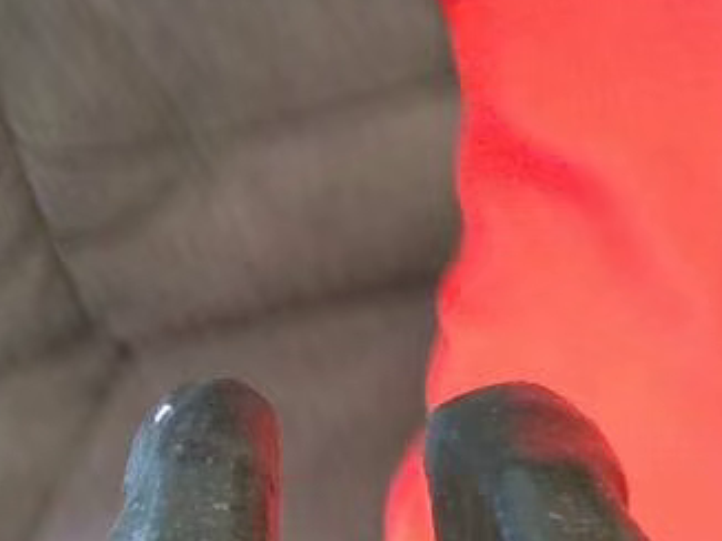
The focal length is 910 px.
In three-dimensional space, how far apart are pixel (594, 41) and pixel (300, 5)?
Roughly 194 mm.

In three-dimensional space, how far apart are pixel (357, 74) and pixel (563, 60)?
Roughly 159 mm.

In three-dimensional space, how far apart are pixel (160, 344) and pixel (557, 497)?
Roughly 611 mm.

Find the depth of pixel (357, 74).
536 mm.

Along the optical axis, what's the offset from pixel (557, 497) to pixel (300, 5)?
Something like 457 mm.

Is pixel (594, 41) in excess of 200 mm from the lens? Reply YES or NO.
YES

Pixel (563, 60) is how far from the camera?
I'd estimate 406 mm.

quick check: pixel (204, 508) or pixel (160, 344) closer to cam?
Pixel (204, 508), by the look of it.

